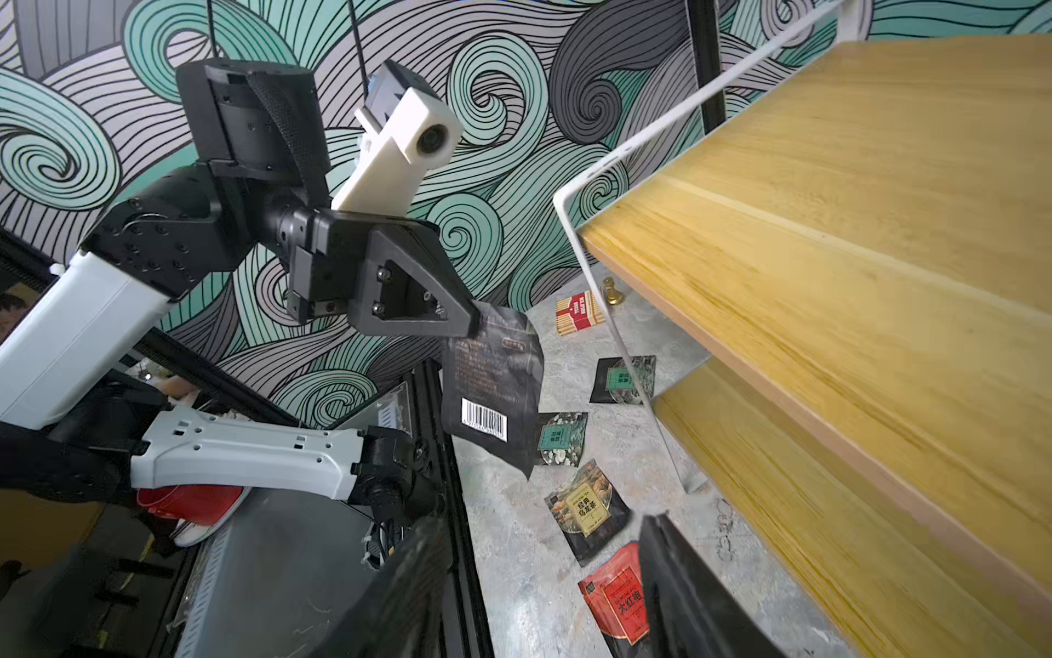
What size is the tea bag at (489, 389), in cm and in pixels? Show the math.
True size ~ 8.6 cm
Edges: (486, 451), (495, 308)
Size in the image = sqrt((495 - 486)**2 + (451 - 308)**2) = 143 px
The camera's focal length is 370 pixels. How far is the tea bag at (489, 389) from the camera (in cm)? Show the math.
Distance = focal length * true size / size in the image = 370 * 8.6 / 143 = 22.3 cm
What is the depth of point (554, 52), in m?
0.58
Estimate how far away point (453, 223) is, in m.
0.65
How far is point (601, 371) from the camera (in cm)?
55.8
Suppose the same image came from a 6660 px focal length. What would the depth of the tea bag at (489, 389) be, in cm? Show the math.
Distance = focal length * true size / size in the image = 6660 * 8.6 / 143 = 400.5 cm
